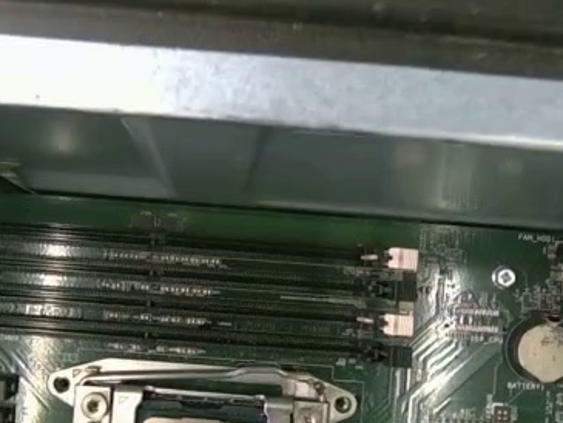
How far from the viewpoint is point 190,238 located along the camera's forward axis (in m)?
0.20

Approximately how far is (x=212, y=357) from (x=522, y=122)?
0.514 ft

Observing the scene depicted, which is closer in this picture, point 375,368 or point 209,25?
point 209,25

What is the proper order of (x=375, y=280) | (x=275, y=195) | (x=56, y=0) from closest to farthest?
(x=56, y=0) → (x=275, y=195) → (x=375, y=280)

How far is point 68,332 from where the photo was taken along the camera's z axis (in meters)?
0.20

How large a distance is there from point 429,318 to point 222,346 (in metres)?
0.07

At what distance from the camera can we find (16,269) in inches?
7.65

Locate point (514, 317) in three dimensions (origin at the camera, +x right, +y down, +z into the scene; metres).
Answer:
(0.079, 0.036, 0.213)

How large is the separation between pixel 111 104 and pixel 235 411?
0.518 feet

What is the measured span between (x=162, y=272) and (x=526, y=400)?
0.13 meters

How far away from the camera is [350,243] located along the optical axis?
0.679 ft

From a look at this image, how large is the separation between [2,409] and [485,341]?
16.2cm

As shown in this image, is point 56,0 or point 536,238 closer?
point 56,0

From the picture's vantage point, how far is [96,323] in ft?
0.64

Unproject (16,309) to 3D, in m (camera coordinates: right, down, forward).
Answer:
(-0.088, 0.032, 0.194)

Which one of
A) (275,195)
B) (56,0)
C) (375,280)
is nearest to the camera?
(56,0)

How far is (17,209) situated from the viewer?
0.20m

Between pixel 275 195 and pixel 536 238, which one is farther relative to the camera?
pixel 536 238

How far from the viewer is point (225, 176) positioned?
0.517 ft

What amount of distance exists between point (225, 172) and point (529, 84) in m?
0.10

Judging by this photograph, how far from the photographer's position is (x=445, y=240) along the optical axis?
8.37 inches

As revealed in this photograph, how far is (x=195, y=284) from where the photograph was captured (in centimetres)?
20.1

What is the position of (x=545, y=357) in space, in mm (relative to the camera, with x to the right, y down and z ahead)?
(87, 48, 206)
